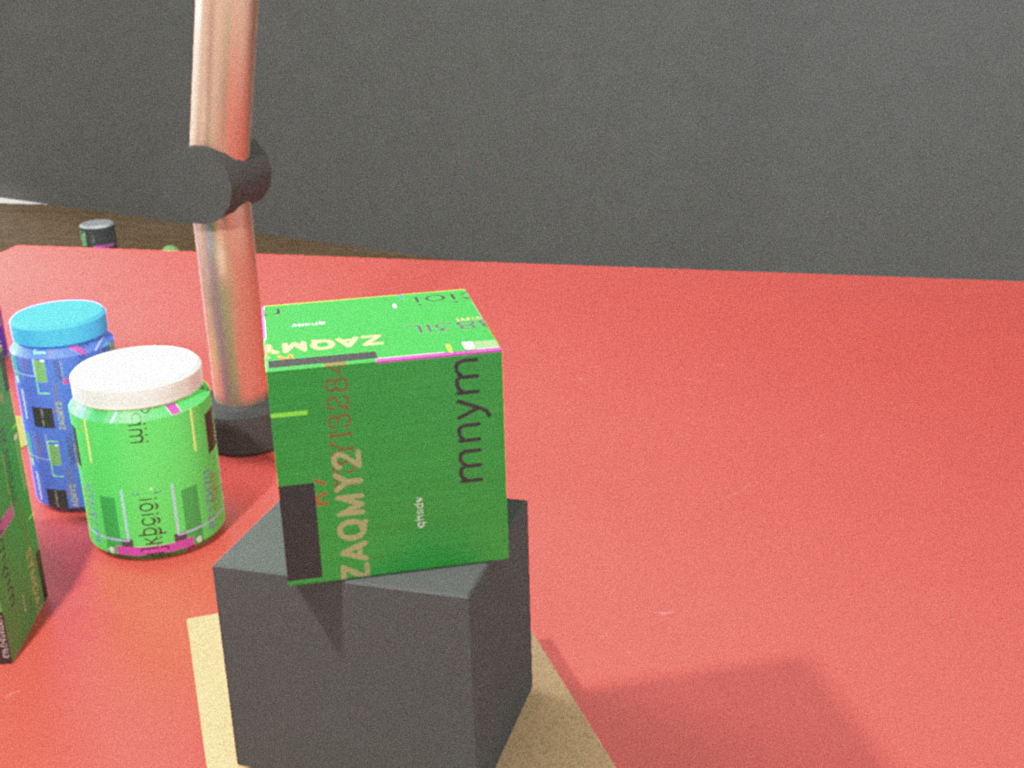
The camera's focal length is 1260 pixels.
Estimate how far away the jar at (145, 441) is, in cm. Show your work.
True span: about 13.0 cm
Edges: (132, 347), (162, 557)
Apparent span = sqrt((162 - 132)^2 + (557 - 347)^2) = 212 px
Distance from the camera = focal length * true span / apparent span = 1260 * 13.0 / 212 = 77.3 cm
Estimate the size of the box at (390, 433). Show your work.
True span: about 10.3 cm
Edges: (377, 297), (404, 571)
Apparent span = sqrt((404 - 377)^2 + (571 - 297)^2) = 275 px
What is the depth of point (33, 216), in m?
5.60
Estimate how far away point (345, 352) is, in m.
0.42
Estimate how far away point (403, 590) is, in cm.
43.3
